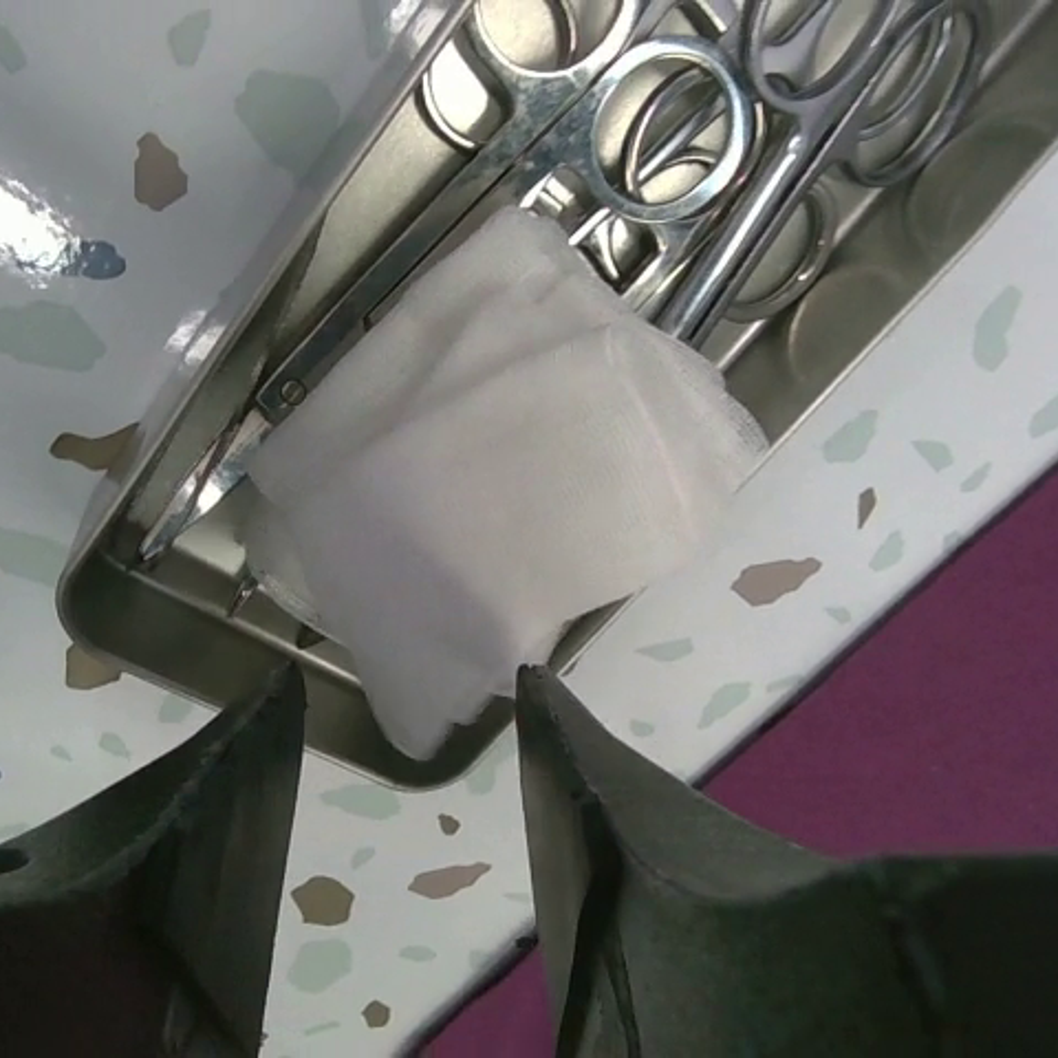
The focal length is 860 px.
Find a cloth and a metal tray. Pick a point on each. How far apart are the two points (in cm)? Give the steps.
Cloth: pixel (516, 452), depth ≈ 14.7 cm
Metal tray: pixel (159, 622), depth ≈ 16.3 cm
Gap across the image ≈ 7.4 cm
Depth gap = 16.3 − 14.7 = 1.6 cm
Straight-line distance = √(gap across the image² + depth gap²) = √(7.4² + 1.6²) = 7.6 cm
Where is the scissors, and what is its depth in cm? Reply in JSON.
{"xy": [834, 115], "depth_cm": 14.1}
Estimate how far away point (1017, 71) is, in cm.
15.2
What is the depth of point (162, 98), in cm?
13.2
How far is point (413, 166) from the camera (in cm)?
14.3
